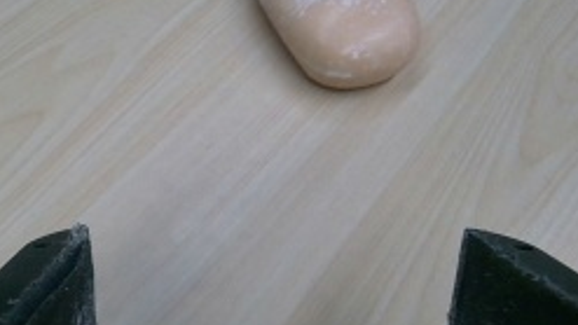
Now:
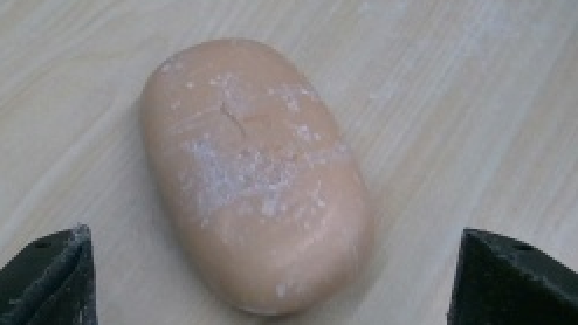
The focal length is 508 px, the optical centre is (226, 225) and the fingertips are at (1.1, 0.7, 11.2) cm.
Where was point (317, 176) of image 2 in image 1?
out of view
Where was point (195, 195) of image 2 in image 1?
out of view
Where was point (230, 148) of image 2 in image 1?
out of view
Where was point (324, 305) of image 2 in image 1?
[385, 86]
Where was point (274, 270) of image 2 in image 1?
[351, 38]
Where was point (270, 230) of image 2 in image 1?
[348, 14]
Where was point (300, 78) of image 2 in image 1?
out of view
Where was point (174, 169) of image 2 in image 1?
out of view
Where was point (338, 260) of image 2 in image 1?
[395, 37]
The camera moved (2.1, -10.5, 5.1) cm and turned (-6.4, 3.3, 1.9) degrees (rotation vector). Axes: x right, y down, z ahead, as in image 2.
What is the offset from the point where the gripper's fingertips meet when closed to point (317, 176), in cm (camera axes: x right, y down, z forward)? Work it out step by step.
Match in image 1: out of view, so can't triangulate
Depth ≈ 14.1 cm
Right of the camera = (x − centre x) × depth ÷ focal length = (317 − 226) × 14.1 ÷ 508 = 2.5 cm
Down from the camera = (y − centre y) × depth ÷ focal length = (176 − 225) × 14.1 ÷ 508 = -1.4 cm
Offset = (right, down, depth) − fingertips = (2.5, -1.4, 14.1) − (1.1, 0.7, 11.2) = (1.4, -2.1, 2.9) cm
If I closed now, would that point be between the fingertips? no
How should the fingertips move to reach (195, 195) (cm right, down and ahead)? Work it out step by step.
Match in image 1: out of view, so can't triangulate
Depth ≈ 14.0 cm
Right of the camera = (x − centre x) × depth ÷ focal length = (195 − 226) × 14.0 ÷ 508 = -0.9 cm
Down from the camera = (y − centre y) × depth ÷ focal length = (195 − 225) × 14.0 ÷ 508 = -0.8 cm
Offset = (right, down, depth) − fingertips = (-0.9, -0.8, 14.0) − (1.1, 0.7, 11.2) = (-2.0, -1.5, 2.8) cm
If I closed now, would that point be between the fingertips? no
